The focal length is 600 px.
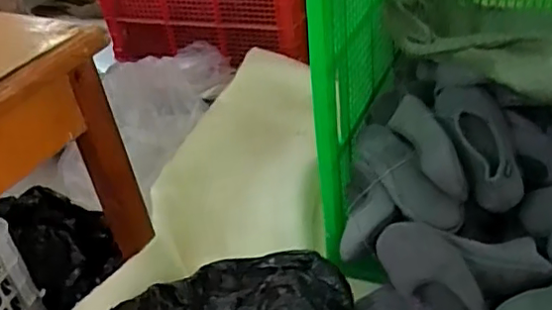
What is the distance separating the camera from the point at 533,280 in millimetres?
804

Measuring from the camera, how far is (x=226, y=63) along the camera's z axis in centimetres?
163.8

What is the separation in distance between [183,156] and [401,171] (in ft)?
1.674

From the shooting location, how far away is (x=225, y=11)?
5.297ft

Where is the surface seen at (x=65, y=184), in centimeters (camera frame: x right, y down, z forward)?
(-42.3, 6.0, 119.7)

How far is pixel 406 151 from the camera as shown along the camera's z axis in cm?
96.1

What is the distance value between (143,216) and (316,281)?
10.68 inches

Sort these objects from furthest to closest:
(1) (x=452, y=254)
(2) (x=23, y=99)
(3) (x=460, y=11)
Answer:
(3) (x=460, y=11), (1) (x=452, y=254), (2) (x=23, y=99)

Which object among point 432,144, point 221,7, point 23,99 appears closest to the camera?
point 23,99

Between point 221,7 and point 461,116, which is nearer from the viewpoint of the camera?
point 461,116

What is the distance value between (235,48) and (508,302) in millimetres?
1082

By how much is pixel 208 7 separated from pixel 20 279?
3.010ft

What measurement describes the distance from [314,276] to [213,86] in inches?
35.20

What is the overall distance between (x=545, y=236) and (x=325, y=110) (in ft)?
1.217

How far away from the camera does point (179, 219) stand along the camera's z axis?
3.959ft

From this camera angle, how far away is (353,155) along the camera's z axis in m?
1.017

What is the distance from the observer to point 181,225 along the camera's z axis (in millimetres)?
1194

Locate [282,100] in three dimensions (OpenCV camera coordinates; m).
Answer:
(0.018, -0.145, 1.590)

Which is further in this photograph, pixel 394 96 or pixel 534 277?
pixel 394 96

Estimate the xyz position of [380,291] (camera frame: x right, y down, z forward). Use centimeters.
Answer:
(15.6, 20.6, 89.6)

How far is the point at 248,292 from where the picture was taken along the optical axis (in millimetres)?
861

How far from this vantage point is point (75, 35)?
673mm
